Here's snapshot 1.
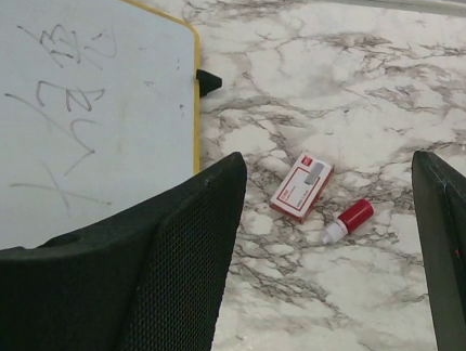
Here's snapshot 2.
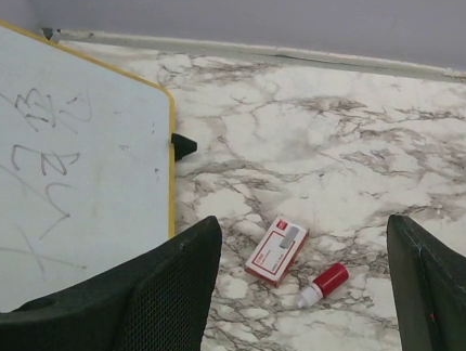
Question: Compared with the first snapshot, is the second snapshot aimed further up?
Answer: yes

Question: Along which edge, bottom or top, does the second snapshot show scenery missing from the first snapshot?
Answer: top

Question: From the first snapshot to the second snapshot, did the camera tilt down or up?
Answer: up

